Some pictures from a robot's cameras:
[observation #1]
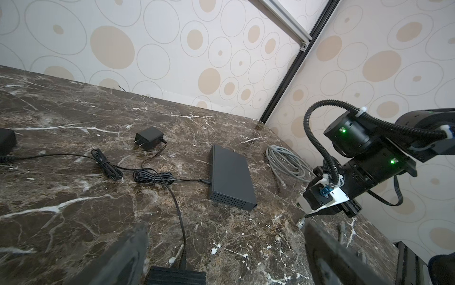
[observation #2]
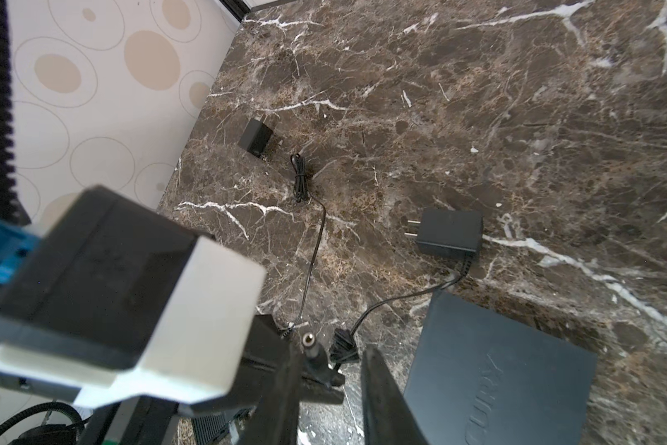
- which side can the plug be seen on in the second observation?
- Right.
